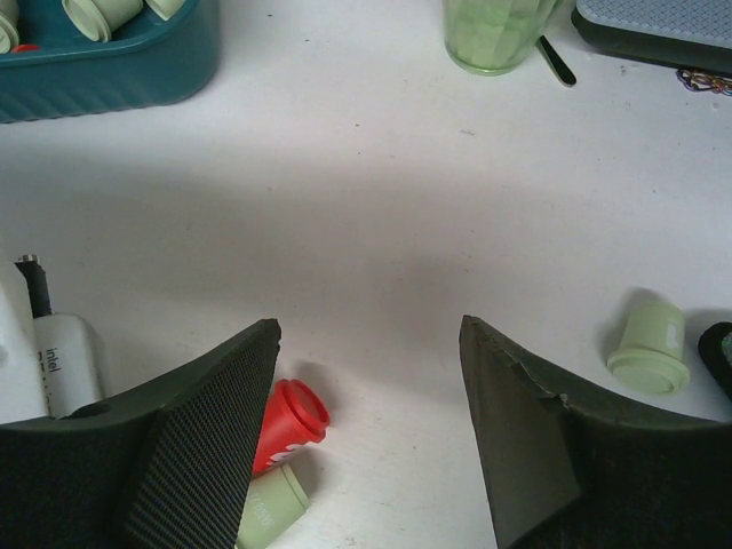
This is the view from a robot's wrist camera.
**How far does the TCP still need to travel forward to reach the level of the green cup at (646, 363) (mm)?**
27 millimetres ahead.

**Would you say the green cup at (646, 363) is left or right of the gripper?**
The answer is right.

